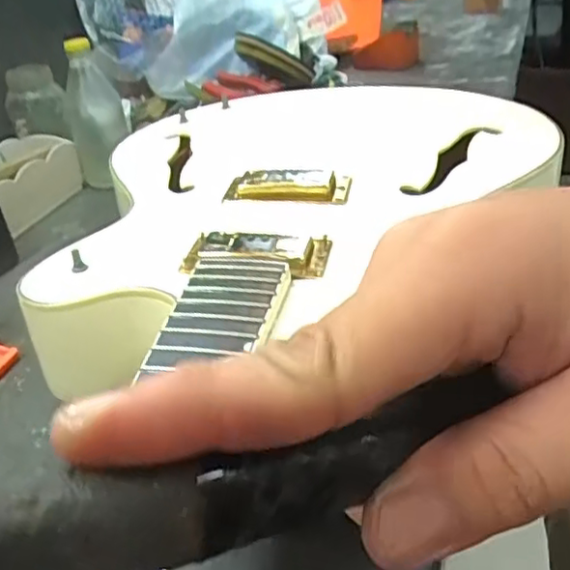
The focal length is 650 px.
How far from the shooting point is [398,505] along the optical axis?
135 mm

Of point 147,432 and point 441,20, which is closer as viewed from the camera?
point 147,432

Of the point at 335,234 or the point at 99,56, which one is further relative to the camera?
the point at 99,56

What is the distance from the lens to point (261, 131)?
767mm

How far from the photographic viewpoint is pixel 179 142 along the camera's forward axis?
0.618 meters

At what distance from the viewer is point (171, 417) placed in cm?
11.5

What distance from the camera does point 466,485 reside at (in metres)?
0.132

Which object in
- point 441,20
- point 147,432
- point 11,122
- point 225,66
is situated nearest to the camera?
point 147,432

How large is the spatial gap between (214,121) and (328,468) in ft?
2.083

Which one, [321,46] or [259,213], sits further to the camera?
[321,46]

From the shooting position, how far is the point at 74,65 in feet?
2.427

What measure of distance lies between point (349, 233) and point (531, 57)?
220.9cm

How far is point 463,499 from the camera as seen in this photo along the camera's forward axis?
0.132 m

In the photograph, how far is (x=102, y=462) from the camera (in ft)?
0.370

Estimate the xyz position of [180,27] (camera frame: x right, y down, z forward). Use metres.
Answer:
(-0.149, -0.366, 0.913)

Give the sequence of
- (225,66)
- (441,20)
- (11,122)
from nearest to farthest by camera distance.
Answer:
(11,122) < (225,66) < (441,20)

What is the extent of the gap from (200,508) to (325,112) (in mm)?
687

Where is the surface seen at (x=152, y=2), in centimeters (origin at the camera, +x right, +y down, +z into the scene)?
(-19.5, -41.5, 94.3)

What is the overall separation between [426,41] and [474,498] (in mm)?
1252

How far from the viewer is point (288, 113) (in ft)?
2.473

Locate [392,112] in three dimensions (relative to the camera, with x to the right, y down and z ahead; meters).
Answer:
(0.122, -0.195, 0.731)

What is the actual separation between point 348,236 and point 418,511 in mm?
357

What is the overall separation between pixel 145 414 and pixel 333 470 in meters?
0.043
